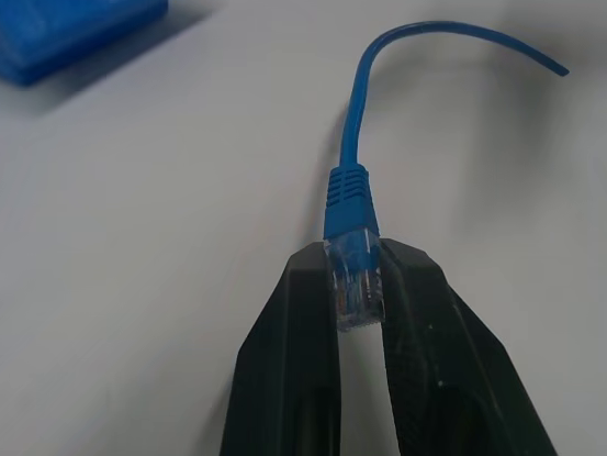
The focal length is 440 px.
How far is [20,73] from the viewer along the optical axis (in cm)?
17.3

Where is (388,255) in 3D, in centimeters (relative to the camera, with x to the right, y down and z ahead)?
(1.7, 0.6, 8.7)

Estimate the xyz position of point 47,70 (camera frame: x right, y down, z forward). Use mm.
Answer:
(-108, -67, 183)

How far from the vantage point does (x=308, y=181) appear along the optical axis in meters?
0.157

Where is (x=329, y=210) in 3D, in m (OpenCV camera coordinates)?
(0.006, -0.004, 0.105)

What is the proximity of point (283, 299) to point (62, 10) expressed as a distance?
15.6 cm

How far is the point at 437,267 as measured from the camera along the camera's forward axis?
0.079 m

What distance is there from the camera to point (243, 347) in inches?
2.69

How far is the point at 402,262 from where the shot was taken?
0.081 meters

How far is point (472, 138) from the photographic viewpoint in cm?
18.6

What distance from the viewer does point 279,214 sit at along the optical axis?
145mm

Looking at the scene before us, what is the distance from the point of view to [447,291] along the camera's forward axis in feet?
0.241

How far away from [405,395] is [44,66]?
0.192 m

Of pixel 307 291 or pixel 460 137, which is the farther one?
pixel 460 137

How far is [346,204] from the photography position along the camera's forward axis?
10.4 cm

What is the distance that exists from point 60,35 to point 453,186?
16.1cm

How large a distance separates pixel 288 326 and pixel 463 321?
1.11 inches

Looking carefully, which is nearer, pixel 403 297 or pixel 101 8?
pixel 403 297

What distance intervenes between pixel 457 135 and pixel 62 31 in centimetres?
16.4

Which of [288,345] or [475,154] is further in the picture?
[475,154]

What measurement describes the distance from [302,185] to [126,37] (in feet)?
0.433
